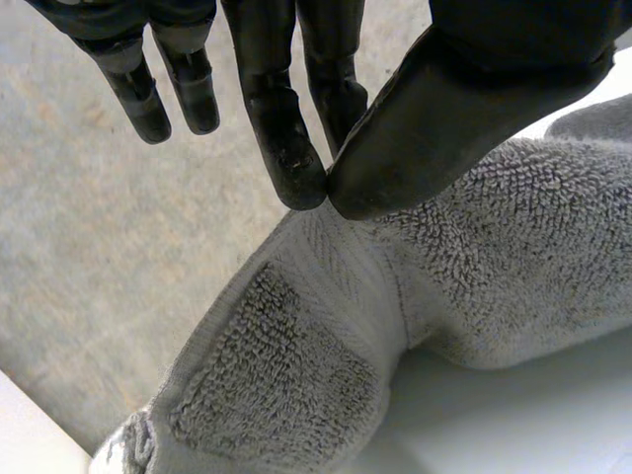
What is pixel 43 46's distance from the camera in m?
0.54

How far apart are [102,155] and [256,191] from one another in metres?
0.24

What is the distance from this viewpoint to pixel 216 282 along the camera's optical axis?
64.4 cm

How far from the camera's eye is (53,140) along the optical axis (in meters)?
0.55

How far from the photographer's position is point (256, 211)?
2.173 ft

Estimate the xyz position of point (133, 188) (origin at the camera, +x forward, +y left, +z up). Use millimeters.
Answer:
(592, 281, 80)

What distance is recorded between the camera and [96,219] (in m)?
0.58

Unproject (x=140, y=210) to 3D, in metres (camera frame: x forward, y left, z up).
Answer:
(0.598, 0.273, 0.046)

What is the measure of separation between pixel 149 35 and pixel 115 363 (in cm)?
51.1

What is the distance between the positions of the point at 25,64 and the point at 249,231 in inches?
15.43

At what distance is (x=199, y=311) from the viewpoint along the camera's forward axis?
637 millimetres

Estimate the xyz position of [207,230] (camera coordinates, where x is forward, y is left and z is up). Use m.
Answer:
(0.635, 0.179, 0.016)

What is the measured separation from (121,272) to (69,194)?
0.14 metres

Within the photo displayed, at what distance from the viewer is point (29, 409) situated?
0.53 m

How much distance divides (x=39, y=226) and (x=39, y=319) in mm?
135

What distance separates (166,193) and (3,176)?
21.3 cm

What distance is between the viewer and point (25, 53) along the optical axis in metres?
0.54

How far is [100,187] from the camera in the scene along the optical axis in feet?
1.89
